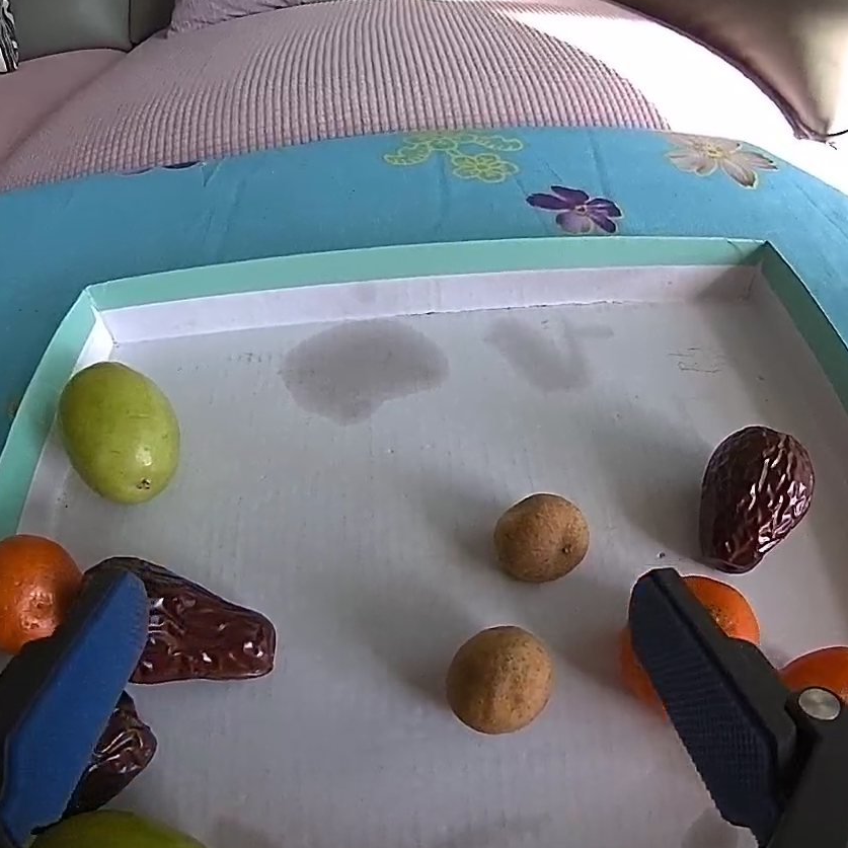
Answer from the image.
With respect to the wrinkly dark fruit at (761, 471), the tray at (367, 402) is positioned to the left in the frame.
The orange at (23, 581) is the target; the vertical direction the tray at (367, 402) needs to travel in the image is down.
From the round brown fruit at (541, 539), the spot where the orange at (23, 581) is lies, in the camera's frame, 14.1 cm to the left, 1.3 cm down and 1.1 cm back.
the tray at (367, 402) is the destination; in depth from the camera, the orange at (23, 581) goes farther
